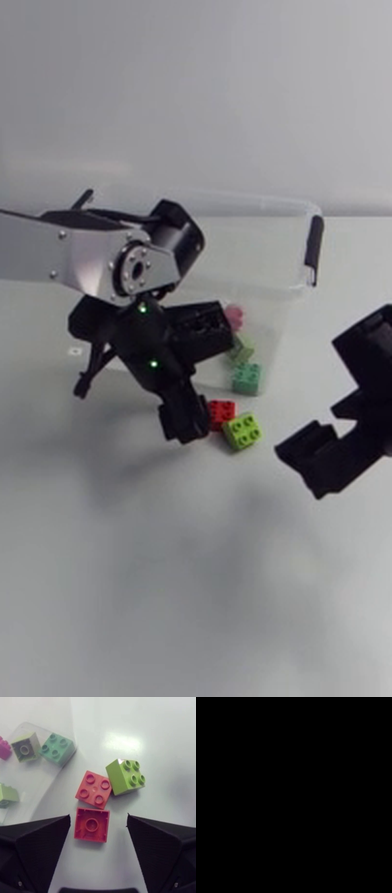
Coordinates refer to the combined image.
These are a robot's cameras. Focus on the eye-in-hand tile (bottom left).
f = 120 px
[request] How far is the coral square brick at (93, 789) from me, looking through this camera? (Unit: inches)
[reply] 4.9
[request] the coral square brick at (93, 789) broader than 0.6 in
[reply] yes
